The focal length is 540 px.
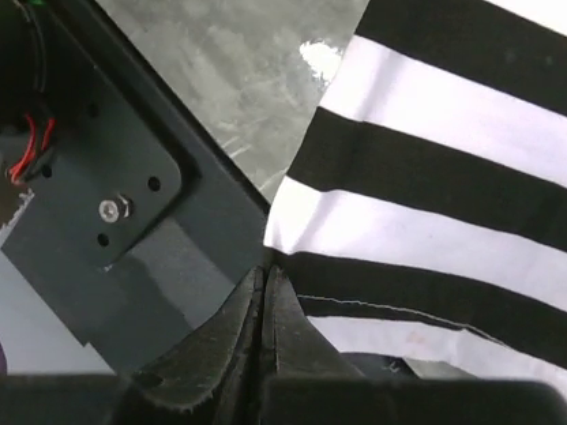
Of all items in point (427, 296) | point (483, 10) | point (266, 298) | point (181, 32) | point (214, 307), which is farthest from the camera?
point (214, 307)

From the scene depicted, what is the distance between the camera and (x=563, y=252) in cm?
17.5

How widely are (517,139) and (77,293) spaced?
206 millimetres

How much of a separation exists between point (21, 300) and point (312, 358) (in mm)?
248

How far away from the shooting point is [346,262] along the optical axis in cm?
19.2

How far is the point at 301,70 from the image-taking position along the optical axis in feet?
0.643

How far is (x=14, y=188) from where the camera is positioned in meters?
0.261

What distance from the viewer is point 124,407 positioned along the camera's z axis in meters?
0.035

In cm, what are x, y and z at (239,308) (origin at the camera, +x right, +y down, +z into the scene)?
(-0.9, 2.0, 11.1)

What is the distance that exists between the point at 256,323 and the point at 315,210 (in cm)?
8.9

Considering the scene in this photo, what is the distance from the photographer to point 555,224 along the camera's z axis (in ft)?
0.568

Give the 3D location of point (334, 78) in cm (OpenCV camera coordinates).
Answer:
(1.8, -4.6, 18.5)

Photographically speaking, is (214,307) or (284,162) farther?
(214,307)

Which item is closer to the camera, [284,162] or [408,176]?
[408,176]

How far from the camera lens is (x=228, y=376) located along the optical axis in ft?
0.254

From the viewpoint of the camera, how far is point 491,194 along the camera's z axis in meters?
0.176

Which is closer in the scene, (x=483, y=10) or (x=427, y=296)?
(x=483, y=10)

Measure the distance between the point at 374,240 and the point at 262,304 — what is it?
8.3cm

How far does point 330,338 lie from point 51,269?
0.146m

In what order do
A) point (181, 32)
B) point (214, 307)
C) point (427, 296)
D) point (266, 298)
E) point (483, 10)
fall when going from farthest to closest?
point (214, 307), point (181, 32), point (427, 296), point (483, 10), point (266, 298)

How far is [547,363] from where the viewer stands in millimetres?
184

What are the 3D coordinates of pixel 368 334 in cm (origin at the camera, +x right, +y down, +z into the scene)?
(3.1, 4.5, 19.8)

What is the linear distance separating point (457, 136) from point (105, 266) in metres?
0.161
